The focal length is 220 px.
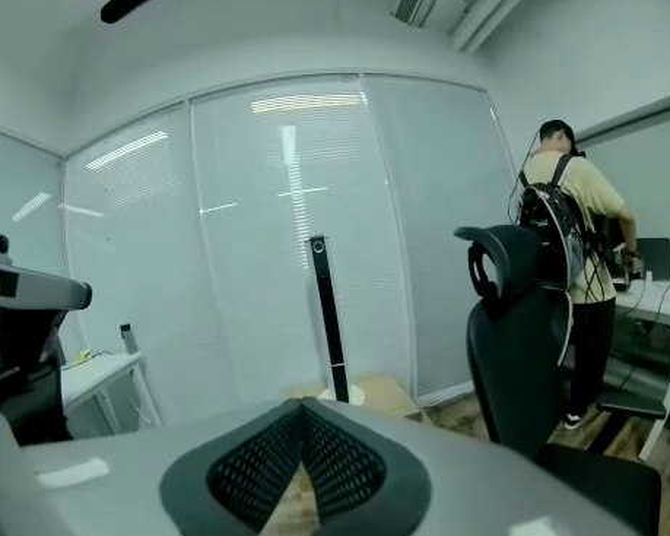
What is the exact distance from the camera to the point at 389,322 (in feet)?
4.467

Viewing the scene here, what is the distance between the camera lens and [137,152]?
1071mm

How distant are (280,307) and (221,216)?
2.123ft

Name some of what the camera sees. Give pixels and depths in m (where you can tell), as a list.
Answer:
- slim standing pole (329,319): 0.971 m
- tall black chair (533,341)

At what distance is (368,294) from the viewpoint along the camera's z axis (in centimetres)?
133.9

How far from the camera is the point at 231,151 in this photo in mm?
1198

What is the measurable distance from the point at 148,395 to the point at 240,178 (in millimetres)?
1531

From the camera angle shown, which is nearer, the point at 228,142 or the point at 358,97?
the point at 228,142

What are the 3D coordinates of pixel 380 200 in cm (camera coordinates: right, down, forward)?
(28.2, -41.4, 135.9)

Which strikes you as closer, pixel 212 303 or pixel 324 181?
pixel 212 303

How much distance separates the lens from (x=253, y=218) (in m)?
1.222

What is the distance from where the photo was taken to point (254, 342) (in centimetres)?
121.5

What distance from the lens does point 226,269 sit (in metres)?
1.190

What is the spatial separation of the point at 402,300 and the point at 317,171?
94.1 centimetres

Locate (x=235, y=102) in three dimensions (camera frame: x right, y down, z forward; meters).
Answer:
(-0.609, -1.108, 1.202)

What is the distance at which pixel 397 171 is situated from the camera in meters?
1.375

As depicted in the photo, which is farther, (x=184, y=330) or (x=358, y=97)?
(x=358, y=97)

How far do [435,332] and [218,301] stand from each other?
1.408m
